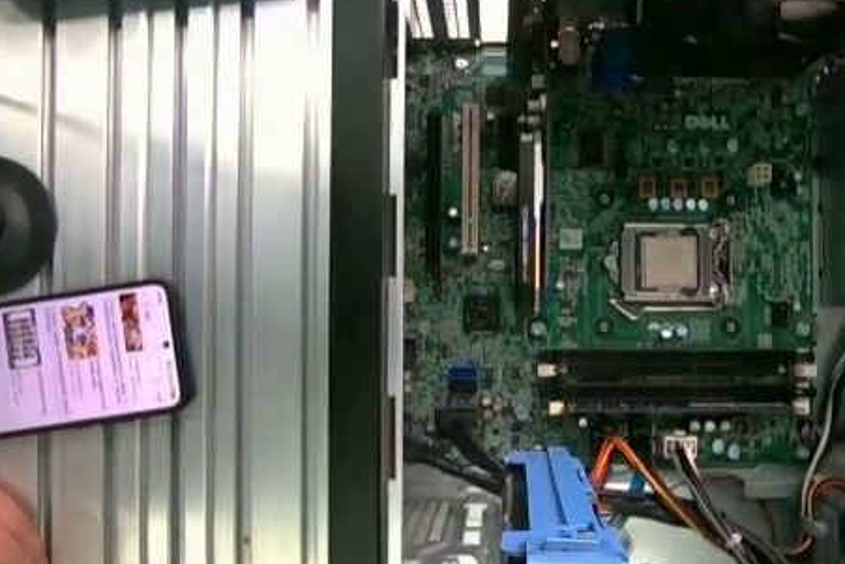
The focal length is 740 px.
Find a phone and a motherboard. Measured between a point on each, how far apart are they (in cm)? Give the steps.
Phone: at (77, 358), depth ≈ 43.0 cm
Motherboard: at (611, 246), depth ≈ 43.3 cm
Difference in the image plane ≈ 31.9 cm
Depth difference = 43.3 - 43.0 = 0.3 cm
Straight-line distance = √(difference in the image plane² + depth difference²) = √(31.9² + 0.3²) = 31.9 cm
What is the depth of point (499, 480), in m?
0.371
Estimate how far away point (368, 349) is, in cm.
27.4
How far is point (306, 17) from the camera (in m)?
0.448
